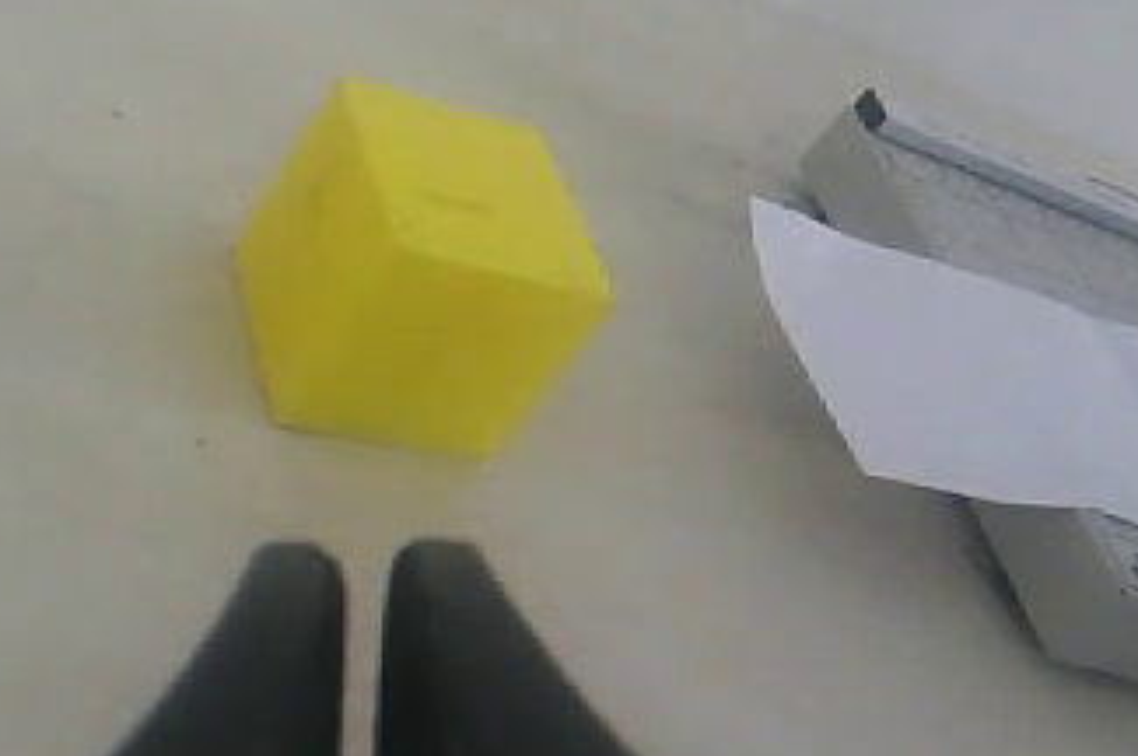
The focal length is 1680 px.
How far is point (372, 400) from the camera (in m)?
0.395
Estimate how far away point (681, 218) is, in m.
0.571
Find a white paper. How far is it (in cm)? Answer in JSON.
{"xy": [1076, 404], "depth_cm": 53.2}
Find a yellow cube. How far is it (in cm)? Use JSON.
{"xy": [418, 267], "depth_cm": 36.5}
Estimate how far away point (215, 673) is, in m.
0.095
